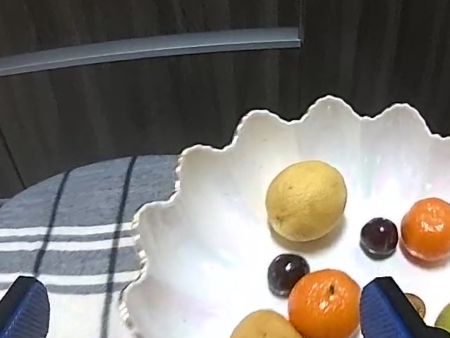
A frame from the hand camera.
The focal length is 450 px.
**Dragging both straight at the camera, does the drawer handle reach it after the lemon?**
yes

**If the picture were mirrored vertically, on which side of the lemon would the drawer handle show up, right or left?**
left

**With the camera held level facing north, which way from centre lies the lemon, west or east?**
east

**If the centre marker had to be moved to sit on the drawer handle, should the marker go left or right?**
left

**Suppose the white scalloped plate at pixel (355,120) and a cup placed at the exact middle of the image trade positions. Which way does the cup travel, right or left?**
right

